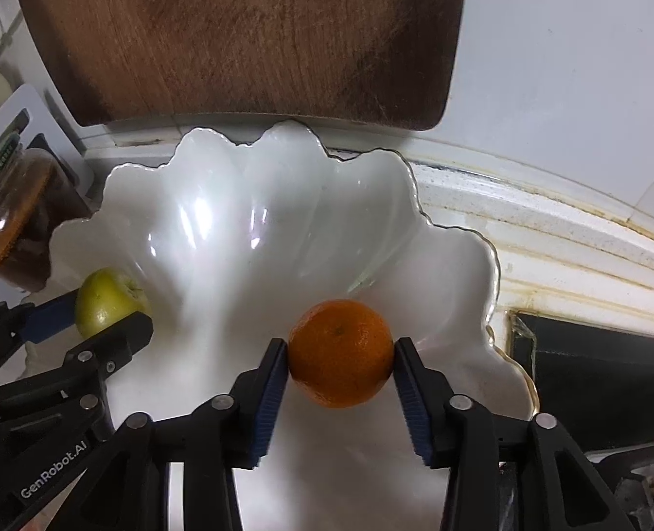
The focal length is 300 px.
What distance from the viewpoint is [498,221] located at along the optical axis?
16.9 centimetres

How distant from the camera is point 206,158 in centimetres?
16.9

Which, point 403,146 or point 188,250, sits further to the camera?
point 188,250

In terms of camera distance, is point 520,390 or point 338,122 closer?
point 520,390

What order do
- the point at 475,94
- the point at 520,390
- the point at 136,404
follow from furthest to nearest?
the point at 136,404
the point at 475,94
the point at 520,390

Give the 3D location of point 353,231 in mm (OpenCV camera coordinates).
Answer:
(14, -19, 163)

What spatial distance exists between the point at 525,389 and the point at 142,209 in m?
0.229

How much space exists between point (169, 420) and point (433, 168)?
180mm

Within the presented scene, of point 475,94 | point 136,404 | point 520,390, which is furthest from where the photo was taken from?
point 136,404

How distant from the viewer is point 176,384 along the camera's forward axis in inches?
6.30

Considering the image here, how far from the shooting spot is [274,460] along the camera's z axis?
13.6cm

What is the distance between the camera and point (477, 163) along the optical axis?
0.153 meters

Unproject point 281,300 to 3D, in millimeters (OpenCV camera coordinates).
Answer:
(-27, 21, 176)

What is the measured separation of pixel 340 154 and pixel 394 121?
0.056 m

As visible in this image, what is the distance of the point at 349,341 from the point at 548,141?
0.477 ft

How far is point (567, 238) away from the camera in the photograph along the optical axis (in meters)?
0.154

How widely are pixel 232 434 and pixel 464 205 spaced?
17.1cm

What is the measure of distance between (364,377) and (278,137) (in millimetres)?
134

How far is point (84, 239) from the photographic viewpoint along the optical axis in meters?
0.156

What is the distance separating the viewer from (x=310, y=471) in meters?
0.131

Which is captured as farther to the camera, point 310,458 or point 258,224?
point 258,224

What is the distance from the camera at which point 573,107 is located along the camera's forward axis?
0.307 ft

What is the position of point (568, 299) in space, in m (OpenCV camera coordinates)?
(0.167, 0.024, 0.157)
